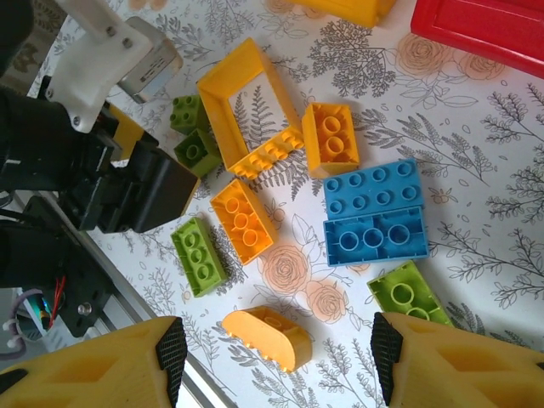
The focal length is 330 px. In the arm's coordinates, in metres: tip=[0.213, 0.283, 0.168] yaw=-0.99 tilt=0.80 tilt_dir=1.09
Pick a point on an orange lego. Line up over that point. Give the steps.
Orange lego: pixel (282, 342)
Spot straight below the gripper: (371, 303)
Gap right in the image ≈ -0.059 m
Gap up in the image ≈ -0.025 m
Image right, in the arm's axes = (cos(yaw), sin(yaw)) = (cos(-0.99), sin(-0.99)) = (0.549, -0.836)
Image up, in the arm's axes = (-sin(yaw), cos(yaw)) = (0.836, 0.549)
Move = gap right · image right + gap up · image up = -0.059 · (0.549, -0.836) + (-0.025) · (0.836, 0.549) = (-0.053, 0.036) m
Goal = tip + move = (0.213, 0.283) + (-0.053, 0.036) = (0.160, 0.319) m
Length of the move = √((-0.053)² + 0.036²) = 0.064 m
Lined up before the move (within 0.02 m)? 0.064 ≥ 0.02, so no
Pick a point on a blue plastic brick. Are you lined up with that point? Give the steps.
Blue plastic brick: pixel (388, 187)
Spot straight below the gripper: (371, 303)
Gap right in the image ≈ 0.016 m
Gap up in the image ≈ 0.074 m
Image right, in the arm's axes = (cos(yaw), sin(yaw)) = (cos(-0.99), sin(-0.99)) = (0.549, -0.836)
Image up, in the arm's axes = (-sin(yaw), cos(yaw)) = (0.836, 0.549)
Move = gap right · image right + gap up · image up = 0.016 · (0.549, -0.836) + 0.074 · (0.836, 0.549) = (0.071, 0.027) m
Goal = tip + move = (0.213, 0.283) + (0.071, 0.027) = (0.284, 0.310) m
Length of the move = √(0.071² + 0.027²) = 0.076 m
Lined up (within 0.02 m)? 0.076 ≥ 0.02, so no
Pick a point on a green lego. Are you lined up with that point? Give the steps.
Green lego: pixel (403, 292)
Spot straight below the gripper: (371, 303)
Gap right in the image ≈ 0.018 m
Gap up in the image ≈ 0.006 m
Image right, in the arm's axes = (cos(yaw), sin(yaw)) = (cos(-0.99), sin(-0.99)) = (0.549, -0.836)
Image up, in the arm's axes = (-sin(yaw), cos(yaw)) = (0.836, 0.549)
Move = gap right · image right + gap up · image up = 0.018 · (0.549, -0.836) + 0.006 · (0.836, 0.549) = (0.015, -0.012) m
Goal = tip + move = (0.213, 0.283) + (0.015, -0.012) = (0.228, 0.271) m
Length of the move = √(0.015² + (-0.012)²) = 0.019 m
Lined up (within 0.02 m)? 0.019 < 0.02, so yes
